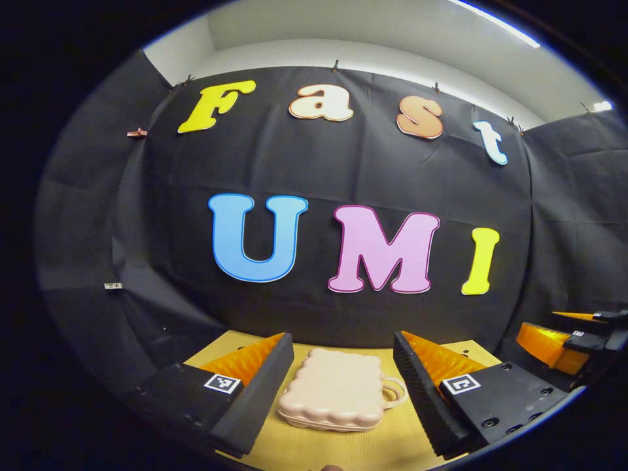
Q: From where this photo was taken, how far away is pixel 292,258, in centimeters?
A: about 64.4cm
Q: camera to pixel 464,161 distance pls
Answer in centimeters.
A: about 62.1cm
Q: Give me the range from the camera to pixel 441,278. Answer in centimeters.
A: about 62.2cm
Q: Depth of pixel 424,330 from the viewer, in centimeters?
A: about 63.8cm
Q: Give the depth of pixel 267,107 relative to the camera. Answer in centimeters.
A: about 66.1cm
